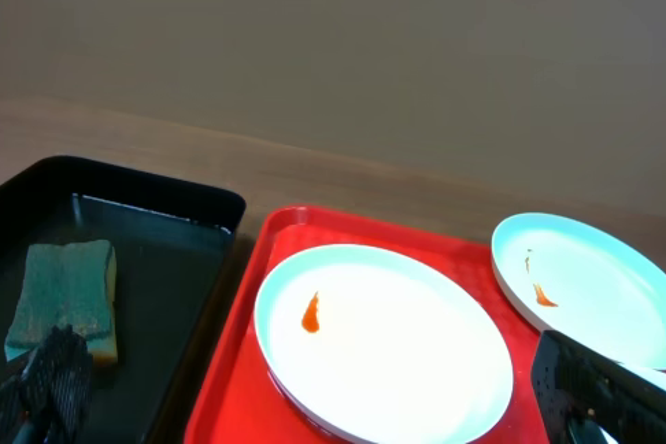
Turning the photo upside down by flipping it top to bottom, on which side would the black tray at 167,198 appear, left or right?
A. left B. right
-> A.
Where would you grab the black tray at 167,198, its left or right side, to pull it out toward the nearest side edge of the image?
A. right B. left
-> B.
After a pan to centre the sponge at 66,299 that stops halfway, on which side of centre does the sponge at 66,299 remain, right or left?
A. right B. left
-> B.
Suppose the sponge at 66,299 gets bumped leftward in the photo. Does that move it toward the centre?
A. no B. yes
-> A.
